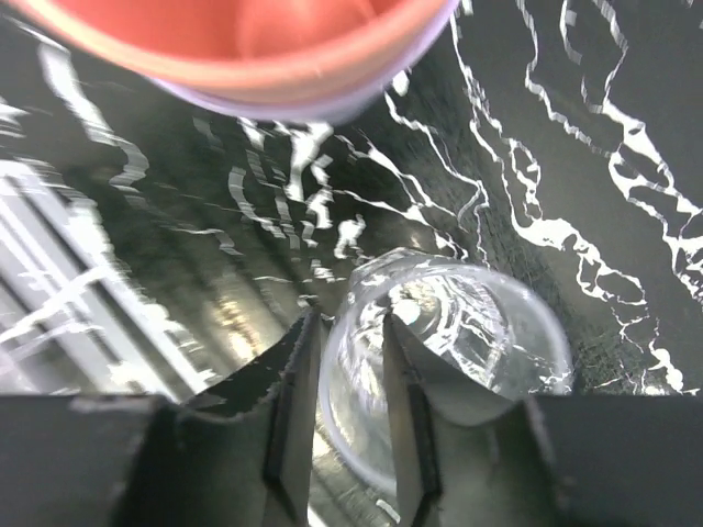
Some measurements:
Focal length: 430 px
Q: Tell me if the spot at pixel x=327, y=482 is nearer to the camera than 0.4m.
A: Yes.
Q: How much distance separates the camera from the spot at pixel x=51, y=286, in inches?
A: 9.0in.
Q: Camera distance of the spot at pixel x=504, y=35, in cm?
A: 20.4cm.
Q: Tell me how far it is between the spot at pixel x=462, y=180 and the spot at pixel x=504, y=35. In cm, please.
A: 7.1cm.
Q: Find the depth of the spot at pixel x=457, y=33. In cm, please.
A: 20.4cm.
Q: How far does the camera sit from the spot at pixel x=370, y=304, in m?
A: 0.230m.
